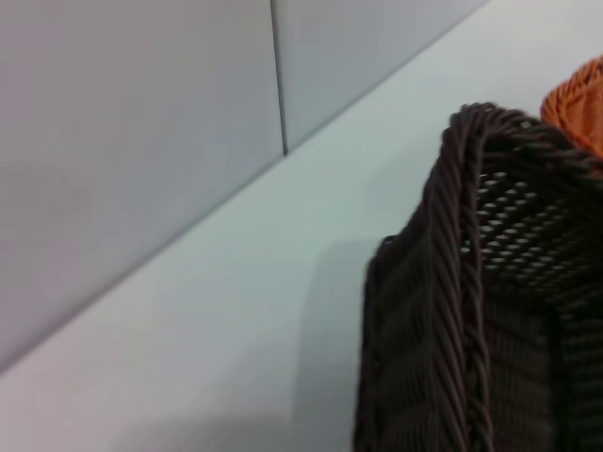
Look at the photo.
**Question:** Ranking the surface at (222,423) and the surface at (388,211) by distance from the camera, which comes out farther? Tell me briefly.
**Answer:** The surface at (388,211), it's more distant.

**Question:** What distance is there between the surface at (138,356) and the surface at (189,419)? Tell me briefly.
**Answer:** Close to 0.058 m.

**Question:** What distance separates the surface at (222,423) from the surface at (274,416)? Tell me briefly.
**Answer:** approx 0.033 m

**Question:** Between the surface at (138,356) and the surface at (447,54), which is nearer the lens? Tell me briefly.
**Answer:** The surface at (138,356), it seems.

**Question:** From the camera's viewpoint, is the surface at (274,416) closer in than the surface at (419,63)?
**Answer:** yes

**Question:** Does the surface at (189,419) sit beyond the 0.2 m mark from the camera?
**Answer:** yes

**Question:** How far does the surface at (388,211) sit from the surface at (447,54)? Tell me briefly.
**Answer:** Around 0.215 m.

